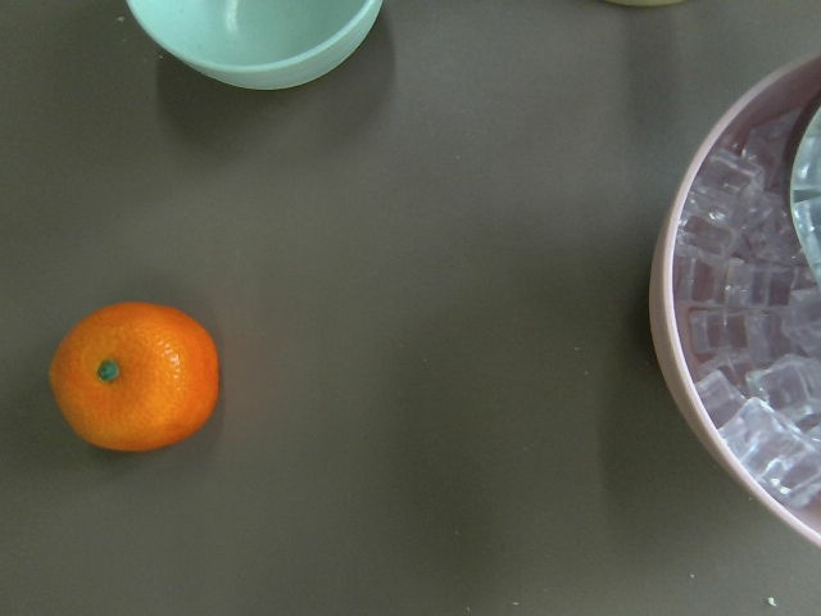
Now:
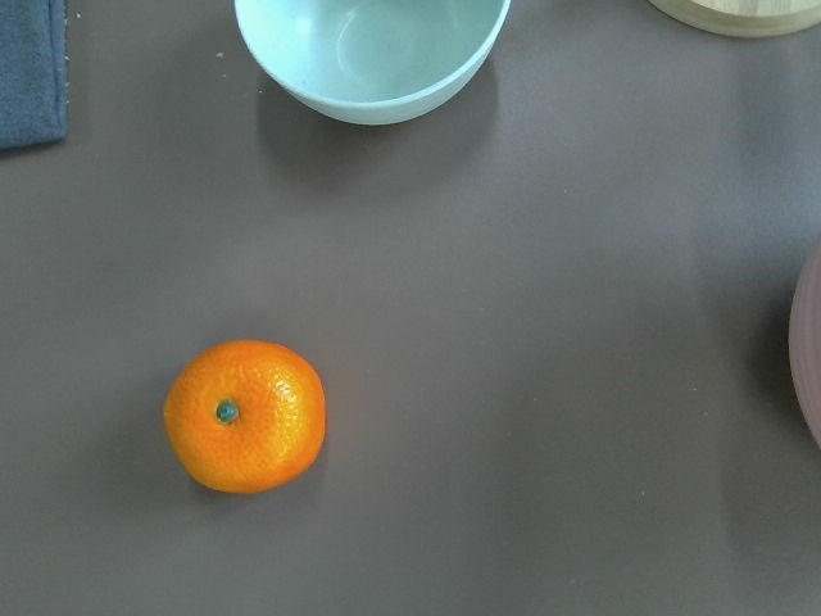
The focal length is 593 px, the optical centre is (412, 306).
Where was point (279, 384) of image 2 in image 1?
[159, 344]
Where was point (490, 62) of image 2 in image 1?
[386, 29]
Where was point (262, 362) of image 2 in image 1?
[143, 323]
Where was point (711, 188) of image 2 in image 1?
[598, 154]
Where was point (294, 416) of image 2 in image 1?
[175, 375]
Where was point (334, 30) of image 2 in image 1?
out of view
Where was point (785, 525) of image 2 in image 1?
[657, 477]
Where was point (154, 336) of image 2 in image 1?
[54, 301]
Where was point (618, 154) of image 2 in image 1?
[511, 121]
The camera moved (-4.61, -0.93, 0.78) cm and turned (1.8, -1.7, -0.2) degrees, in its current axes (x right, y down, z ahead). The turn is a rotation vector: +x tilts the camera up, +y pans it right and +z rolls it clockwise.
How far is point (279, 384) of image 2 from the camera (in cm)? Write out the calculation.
Same point in image 1: (159, 344)
Lens distortion: small
Corrected for the turn = (159, 344) rotated by (-1.8, 1.7, 0.2) degrees = (179, 361)
Shift in x = 179 - 279 = -100 px
Pixels from centre = 179 - 412 = -233 px
Depth = (focal length * move right - pixels from centre * move ahead) / shift = (593 * (-4.61) - (-233) * 0.78) / (-100) = (-2733.73 - (-181.74)) / (-100) = -2551.99 / (-100) = 25.5 cm
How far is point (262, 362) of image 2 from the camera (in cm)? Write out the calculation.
Same point in image 1: (143, 323)
Lens distortion: small
Corrected for the turn = (143, 323) rotated by (-1.8, 1.7, 0.2) degrees = (164, 340)
Shift in x = 164 - 262 = -98 px
Pixels from centre = 164 - 412 = -248 px
Depth = (focal length * move right - pixels from centre * move ahead) / shift = (593 * (-4.61) - (-248) * 0.78) / (-98) = (-2733.73 - (-193.44)) / (-98) = -2540.29 / (-98) = 25.9 cm
